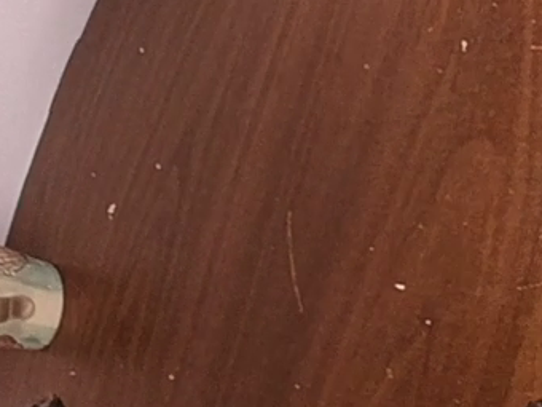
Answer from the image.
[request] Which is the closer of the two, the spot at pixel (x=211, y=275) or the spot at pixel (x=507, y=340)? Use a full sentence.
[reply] Between the spot at pixel (x=507, y=340) and the spot at pixel (x=211, y=275), the nearer to the camera turns out to be the spot at pixel (x=507, y=340).
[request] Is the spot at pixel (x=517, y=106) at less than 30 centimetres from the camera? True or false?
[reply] true
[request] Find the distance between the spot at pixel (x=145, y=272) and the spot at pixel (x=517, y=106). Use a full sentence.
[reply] A straight line from the spot at pixel (x=145, y=272) to the spot at pixel (x=517, y=106) would be 24.6 centimetres long.
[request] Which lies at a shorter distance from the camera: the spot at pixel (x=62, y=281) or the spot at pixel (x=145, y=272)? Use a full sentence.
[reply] Comparing the spot at pixel (x=62, y=281) with the spot at pixel (x=145, y=272), the nearer to the camera is the spot at pixel (x=145, y=272).
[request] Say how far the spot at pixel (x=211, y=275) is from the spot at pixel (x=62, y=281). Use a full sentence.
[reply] The distance from the spot at pixel (x=211, y=275) to the spot at pixel (x=62, y=281) is 16.6 centimetres.
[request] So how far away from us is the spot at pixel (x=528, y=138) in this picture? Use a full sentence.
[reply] From the lens, the spot at pixel (x=528, y=138) is about 21.5 centimetres away.
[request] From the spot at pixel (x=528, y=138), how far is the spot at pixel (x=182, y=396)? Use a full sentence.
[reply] In the real scene, the spot at pixel (x=528, y=138) and the spot at pixel (x=182, y=396) are separated by 23.1 centimetres, point to point.
